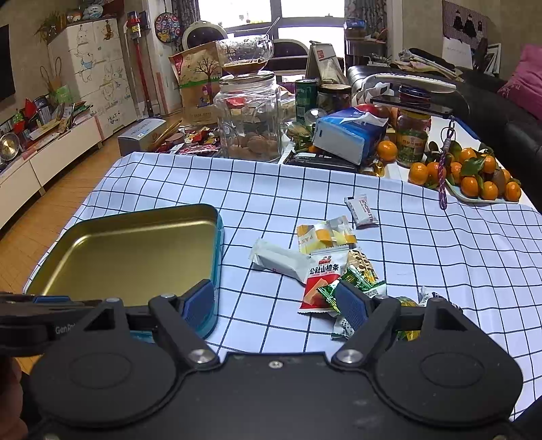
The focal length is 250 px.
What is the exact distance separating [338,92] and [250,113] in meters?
0.243

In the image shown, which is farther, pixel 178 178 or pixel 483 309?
pixel 178 178

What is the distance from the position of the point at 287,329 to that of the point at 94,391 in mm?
226

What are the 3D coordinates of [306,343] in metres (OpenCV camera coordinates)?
(0.028, 0.119, 0.228)

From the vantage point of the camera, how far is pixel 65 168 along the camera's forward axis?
154.0 cm

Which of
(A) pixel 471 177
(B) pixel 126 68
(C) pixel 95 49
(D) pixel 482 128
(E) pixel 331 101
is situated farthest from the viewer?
(B) pixel 126 68

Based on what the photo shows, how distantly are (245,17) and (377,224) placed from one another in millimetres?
2953

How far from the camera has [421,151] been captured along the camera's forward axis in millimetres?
443

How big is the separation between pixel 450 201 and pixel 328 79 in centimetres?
43.2

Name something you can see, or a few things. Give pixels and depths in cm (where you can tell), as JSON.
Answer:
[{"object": "snack packets", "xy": [324, 280]}, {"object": "checked counter", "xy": [441, 257], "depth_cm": 28.9}]

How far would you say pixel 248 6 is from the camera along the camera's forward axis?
2.032m

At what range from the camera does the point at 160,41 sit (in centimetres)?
180.3

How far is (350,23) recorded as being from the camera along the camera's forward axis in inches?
60.78

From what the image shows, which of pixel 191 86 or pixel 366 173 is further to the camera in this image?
pixel 191 86

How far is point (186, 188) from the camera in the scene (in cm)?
42.2

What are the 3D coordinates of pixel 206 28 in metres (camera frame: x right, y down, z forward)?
(-0.764, -2.084, 2.056)

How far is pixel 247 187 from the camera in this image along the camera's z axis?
1.364ft

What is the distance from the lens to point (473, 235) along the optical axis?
12.26 inches
